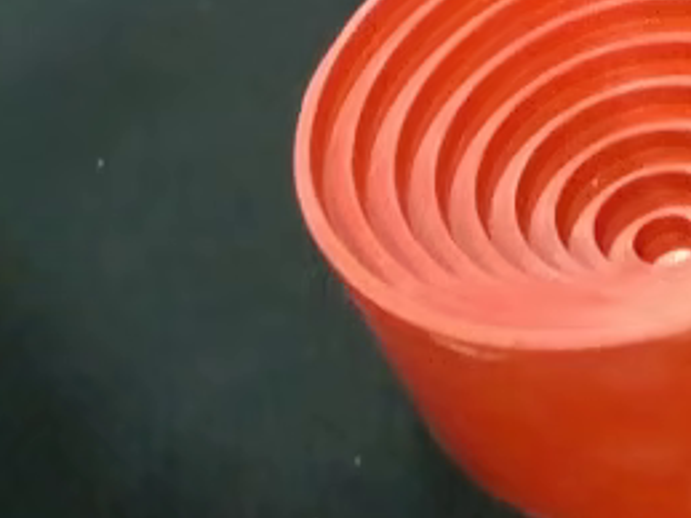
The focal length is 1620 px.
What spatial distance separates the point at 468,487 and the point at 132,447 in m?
0.06

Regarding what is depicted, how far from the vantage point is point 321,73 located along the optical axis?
25.6 centimetres

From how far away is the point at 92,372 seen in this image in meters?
0.30

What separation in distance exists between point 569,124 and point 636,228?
0.77 inches

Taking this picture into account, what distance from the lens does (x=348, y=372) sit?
0.28 m

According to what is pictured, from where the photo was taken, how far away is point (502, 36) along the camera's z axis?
0.26 metres

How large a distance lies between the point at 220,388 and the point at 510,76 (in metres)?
0.08

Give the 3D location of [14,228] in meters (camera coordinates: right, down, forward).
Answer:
(-0.069, -0.006, 0.336)

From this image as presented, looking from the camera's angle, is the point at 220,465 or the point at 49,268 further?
the point at 49,268

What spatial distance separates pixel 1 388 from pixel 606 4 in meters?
0.13

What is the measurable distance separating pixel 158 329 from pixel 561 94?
3.50 inches

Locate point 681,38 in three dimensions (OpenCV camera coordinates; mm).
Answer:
(52, -34, 257)

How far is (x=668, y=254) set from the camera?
0.861 feet

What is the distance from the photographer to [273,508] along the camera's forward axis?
0.27 meters

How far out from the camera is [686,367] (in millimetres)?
208

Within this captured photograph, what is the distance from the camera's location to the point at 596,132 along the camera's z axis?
26.5cm

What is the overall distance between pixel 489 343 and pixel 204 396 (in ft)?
0.29

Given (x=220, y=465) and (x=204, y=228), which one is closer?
(x=220, y=465)

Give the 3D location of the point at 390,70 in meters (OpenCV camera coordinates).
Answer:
(0.007, -0.030, 0.260)

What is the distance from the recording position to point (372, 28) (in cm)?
26.1
